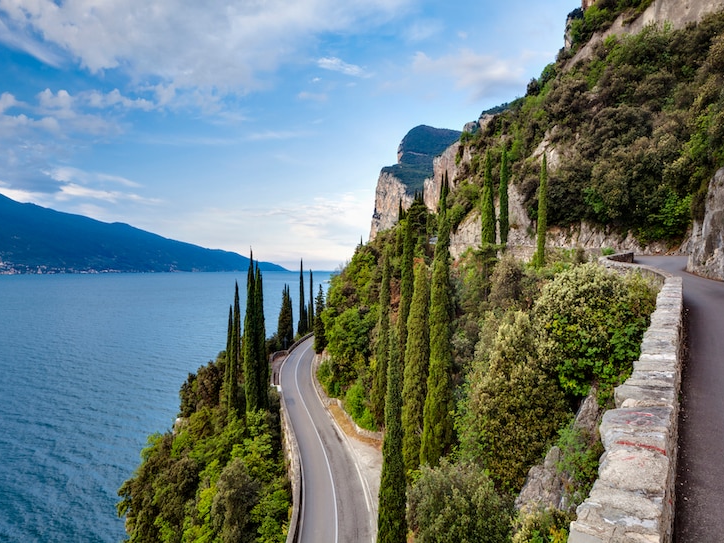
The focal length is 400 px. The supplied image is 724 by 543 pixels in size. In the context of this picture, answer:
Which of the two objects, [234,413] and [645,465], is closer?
[645,465]

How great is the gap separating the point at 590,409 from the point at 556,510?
364cm

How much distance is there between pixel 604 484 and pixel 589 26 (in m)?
65.6

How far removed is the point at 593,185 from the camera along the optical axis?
3741cm

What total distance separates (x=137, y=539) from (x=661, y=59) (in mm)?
60803

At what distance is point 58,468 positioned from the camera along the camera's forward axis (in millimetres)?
33320

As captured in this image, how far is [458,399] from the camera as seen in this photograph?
19.2 m

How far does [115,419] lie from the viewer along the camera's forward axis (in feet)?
141

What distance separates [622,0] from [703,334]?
58964 millimetres

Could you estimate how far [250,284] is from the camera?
108 ft

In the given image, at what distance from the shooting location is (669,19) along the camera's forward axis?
149ft

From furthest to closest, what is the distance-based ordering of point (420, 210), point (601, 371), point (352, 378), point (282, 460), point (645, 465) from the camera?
point (420, 210) > point (352, 378) > point (282, 460) > point (601, 371) > point (645, 465)

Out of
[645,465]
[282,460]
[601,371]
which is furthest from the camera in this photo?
[282,460]

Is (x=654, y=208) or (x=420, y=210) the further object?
(x=420, y=210)

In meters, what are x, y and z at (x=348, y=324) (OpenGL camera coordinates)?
(-1.38, -4.57, -34.51)

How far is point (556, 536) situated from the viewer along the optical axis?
6403mm

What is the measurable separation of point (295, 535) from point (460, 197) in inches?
1683

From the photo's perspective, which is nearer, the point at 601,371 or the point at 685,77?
the point at 601,371

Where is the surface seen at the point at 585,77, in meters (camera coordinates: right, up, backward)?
(25.38, 22.39, -49.41)

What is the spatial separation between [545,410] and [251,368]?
24.5 metres

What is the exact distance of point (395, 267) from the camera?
3551 cm

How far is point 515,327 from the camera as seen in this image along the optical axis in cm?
1232

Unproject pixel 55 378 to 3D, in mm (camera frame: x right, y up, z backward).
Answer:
(-42924, -14980, -51839)
